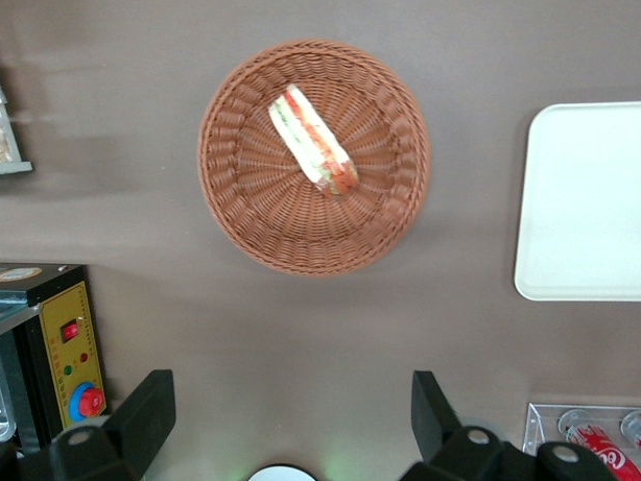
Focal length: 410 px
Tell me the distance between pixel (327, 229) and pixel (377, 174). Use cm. Close to 10.2 cm.
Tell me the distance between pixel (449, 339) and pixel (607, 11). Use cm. Close to 46.3 cm.
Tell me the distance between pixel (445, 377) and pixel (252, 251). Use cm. Close to 35.2 cm.
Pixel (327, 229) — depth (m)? Close to 0.573 m.
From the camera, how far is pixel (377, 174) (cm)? Its depth is about 54.8 cm.
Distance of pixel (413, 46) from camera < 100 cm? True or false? true
